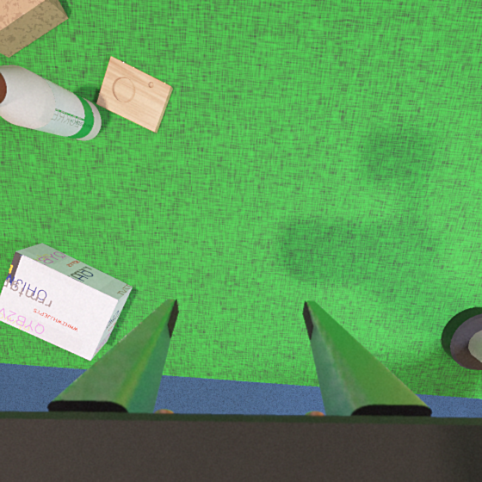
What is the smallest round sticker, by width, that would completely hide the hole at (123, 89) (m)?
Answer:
Roughly 0.03 m.
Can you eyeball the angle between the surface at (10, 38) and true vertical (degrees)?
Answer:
Roughly 0°.
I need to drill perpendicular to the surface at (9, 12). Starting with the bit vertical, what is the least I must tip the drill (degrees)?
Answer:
Roughly 0°.
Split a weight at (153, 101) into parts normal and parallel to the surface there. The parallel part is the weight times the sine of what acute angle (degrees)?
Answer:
Roughly 0°.
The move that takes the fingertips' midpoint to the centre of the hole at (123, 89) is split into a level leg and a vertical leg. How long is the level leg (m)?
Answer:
Roughly 0.21 m.
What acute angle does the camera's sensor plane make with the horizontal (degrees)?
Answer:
Roughly 13°.
